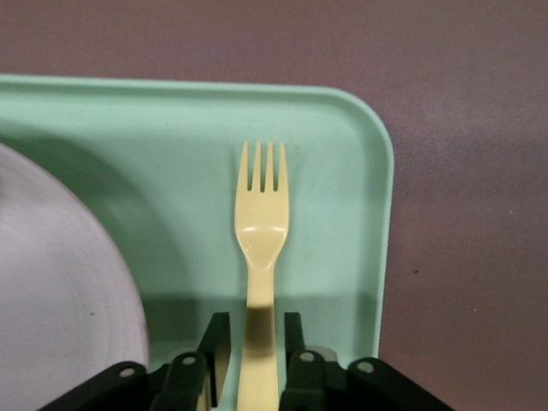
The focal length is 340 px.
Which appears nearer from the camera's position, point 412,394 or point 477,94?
point 412,394

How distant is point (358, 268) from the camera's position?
170 millimetres

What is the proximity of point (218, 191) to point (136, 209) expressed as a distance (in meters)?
0.039

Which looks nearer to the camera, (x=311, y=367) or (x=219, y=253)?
(x=311, y=367)

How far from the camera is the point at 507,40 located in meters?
0.159

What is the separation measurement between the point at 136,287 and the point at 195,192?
0.055 m

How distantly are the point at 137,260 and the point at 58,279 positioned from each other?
38 mm

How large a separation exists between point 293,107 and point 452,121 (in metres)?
0.079

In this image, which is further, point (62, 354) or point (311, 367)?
point (62, 354)

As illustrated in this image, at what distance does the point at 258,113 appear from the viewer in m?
0.156

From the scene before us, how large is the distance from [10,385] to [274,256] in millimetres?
145

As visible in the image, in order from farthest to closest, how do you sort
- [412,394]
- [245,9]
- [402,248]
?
[402,248]
[245,9]
[412,394]

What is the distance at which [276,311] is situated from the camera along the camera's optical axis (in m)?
0.171

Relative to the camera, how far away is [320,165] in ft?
0.527

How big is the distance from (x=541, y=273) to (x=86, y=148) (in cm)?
23.8

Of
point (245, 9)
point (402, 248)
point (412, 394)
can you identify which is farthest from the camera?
point (402, 248)

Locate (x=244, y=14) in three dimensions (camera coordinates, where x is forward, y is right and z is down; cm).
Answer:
(15.2, -1.3, -8.6)

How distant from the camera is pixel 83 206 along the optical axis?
149 mm

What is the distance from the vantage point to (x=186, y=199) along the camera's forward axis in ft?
0.524

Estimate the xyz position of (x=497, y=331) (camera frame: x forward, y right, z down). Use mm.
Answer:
(183, 123, 69)

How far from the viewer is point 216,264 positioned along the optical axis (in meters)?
0.165

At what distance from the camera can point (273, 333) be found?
0.523ft

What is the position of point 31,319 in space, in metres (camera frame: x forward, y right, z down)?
(0.163, -0.116, 0.054)
